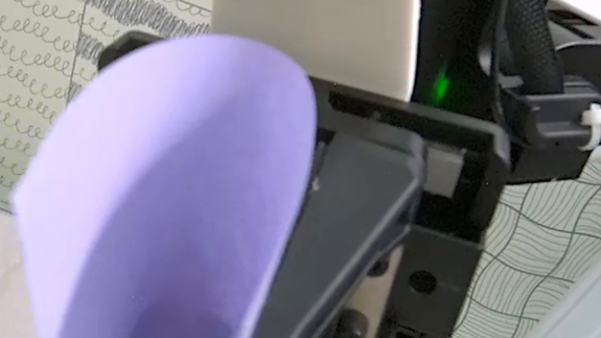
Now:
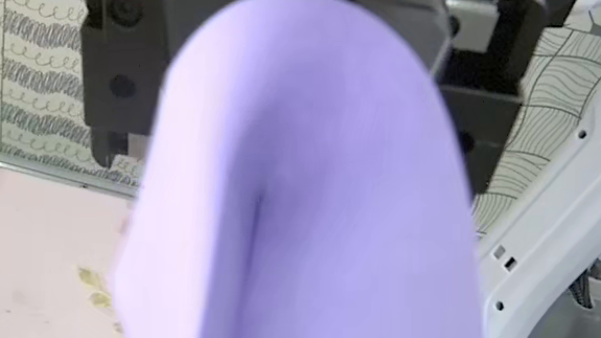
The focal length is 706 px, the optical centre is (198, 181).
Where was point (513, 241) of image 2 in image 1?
out of view
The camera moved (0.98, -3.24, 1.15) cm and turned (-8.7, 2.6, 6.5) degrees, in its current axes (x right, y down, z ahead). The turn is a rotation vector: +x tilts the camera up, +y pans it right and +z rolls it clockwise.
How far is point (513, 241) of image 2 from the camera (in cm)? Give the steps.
Match in image 1: out of view, so can't triangulate
Depth by eye ~ 47.5 cm
